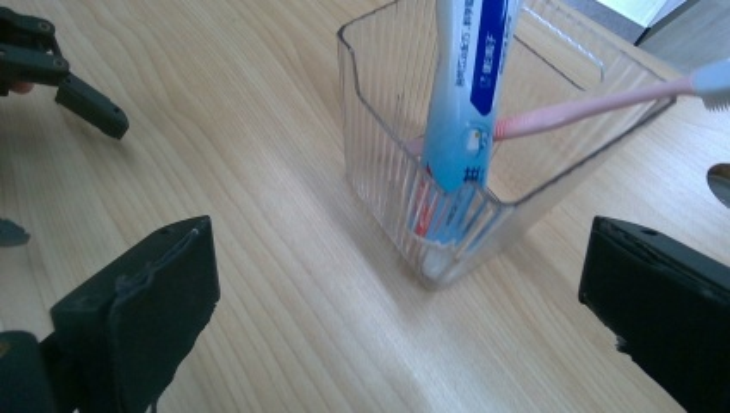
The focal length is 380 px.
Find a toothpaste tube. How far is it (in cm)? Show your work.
Position in the image: (476, 21)
Opposite edges: (429, 112), (493, 124)
Size in the image = √((493 − 429)² + (124 − 112)²) = 65 px
Actual size ≈ 2.9 cm
Distance = focal length × actual size / size in the image = 380 × 2.9 / 65 = 17.0 cm
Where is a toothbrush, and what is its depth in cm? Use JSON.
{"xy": [706, 83], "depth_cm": 14.4}
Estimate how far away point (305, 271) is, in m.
0.22
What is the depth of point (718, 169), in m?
0.28
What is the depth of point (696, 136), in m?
0.29
